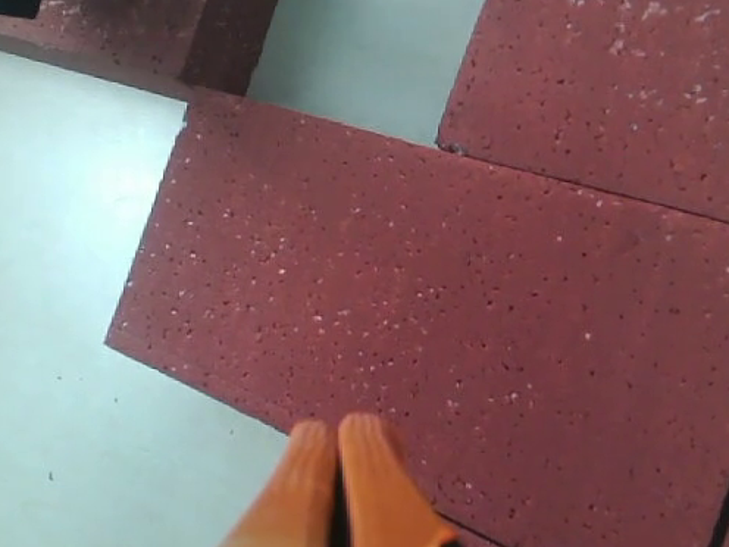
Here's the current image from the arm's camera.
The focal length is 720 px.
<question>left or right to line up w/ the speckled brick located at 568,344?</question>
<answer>Right!</answer>
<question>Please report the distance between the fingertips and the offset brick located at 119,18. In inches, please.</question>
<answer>Close to 11.4 inches.</answer>
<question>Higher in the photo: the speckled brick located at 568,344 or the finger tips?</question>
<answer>The speckled brick located at 568,344 is higher in the photo.</answer>
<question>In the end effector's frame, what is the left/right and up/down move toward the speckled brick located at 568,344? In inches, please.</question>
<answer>The gripper should go 3.0 inches right and 1.2 inches down.</answer>
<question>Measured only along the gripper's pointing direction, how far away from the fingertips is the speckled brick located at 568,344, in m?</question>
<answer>The speckled brick located at 568,344 is 0.114 meters ahead.</answer>
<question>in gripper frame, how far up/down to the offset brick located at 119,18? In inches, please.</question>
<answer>The up/down offset of the offset brick located at 119,18 from the tool axis, in the gripper's frame, is 2.7 inches up.</answer>
